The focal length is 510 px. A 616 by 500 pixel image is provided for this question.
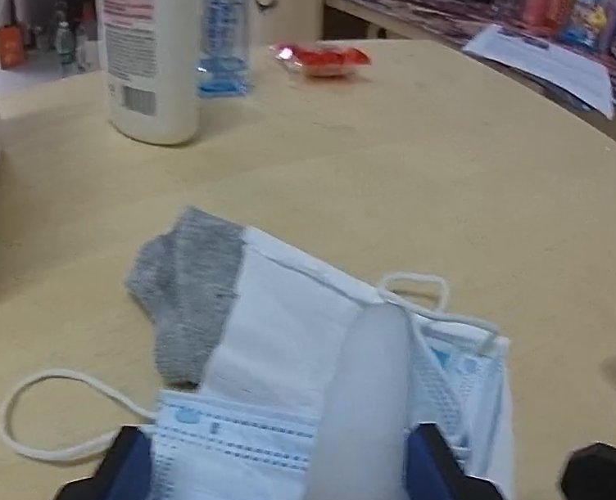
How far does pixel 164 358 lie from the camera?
6.34 inches

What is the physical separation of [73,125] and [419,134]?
9.67 inches

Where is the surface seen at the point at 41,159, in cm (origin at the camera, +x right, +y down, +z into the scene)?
(-16.4, -6.0, 28.0)

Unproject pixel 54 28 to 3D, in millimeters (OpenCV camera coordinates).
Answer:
(-1463, -1361, 2518)

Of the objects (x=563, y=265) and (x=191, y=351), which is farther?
(x=563, y=265)

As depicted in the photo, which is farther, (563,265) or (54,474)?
(563,265)

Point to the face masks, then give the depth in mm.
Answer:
[273,470], 129 mm

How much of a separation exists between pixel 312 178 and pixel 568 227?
0.533ft

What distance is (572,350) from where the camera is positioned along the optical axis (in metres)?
0.205

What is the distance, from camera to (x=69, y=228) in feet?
0.753

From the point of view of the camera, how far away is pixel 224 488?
125 mm

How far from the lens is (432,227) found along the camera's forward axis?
0.861 feet

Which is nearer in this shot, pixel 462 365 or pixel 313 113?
pixel 462 365

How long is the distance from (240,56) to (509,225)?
0.226 meters

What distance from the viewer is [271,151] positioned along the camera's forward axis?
1.003 ft

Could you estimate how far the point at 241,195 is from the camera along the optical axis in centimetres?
26.4

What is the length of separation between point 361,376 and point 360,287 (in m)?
0.058

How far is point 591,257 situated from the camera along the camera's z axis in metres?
0.266
